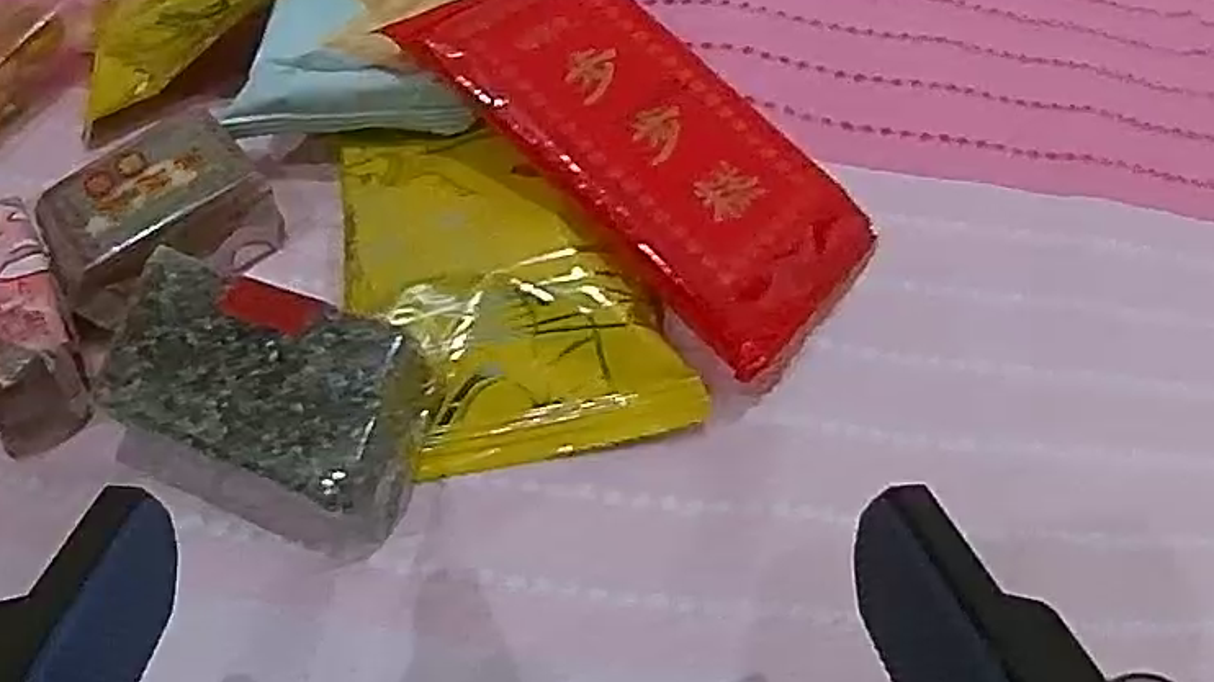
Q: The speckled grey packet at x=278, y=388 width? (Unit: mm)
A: 35 mm
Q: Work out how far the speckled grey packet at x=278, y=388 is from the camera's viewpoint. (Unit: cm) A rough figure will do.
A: The speckled grey packet at x=278, y=388 sits about 18 cm away.
